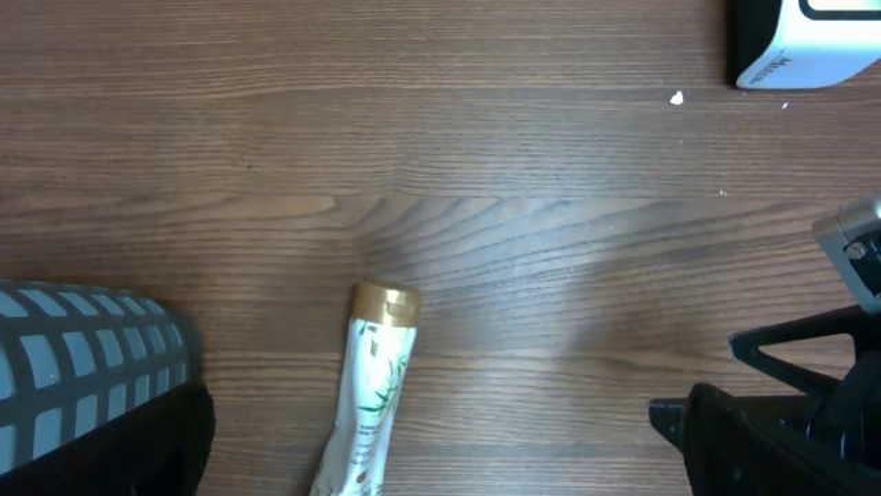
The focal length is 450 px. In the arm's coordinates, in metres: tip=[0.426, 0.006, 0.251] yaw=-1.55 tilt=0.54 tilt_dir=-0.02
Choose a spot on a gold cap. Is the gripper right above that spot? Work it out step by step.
Gold cap: pixel (387, 303)
Where the gripper would land: (434, 319)
Error right in the image ≈ -0.032 m
Error up in the image ≈ 0.014 m
Image right, in the arm's axes = (cos(yaw), sin(yaw)) = (cos(-1.55), sin(-1.55)) = (0.021, -1.000)
Image up, in the arm's axes = (-sin(yaw), cos(yaw)) = (1.000, 0.021)
Move = error right × image right + error up × image up = -0.032 × (0.021, -1.000) + 0.014 × (1.000, 0.021) = (0.013, 0.032) m
Goal = tip + move = (0.426, 0.006) + (0.013, 0.032) = (0.439, 0.038) m
Length of the move = √(0.013² + 0.032²) = 0.035 m
Lined up (within 0.02 m)? 0.035 ≥ 0.02, so no
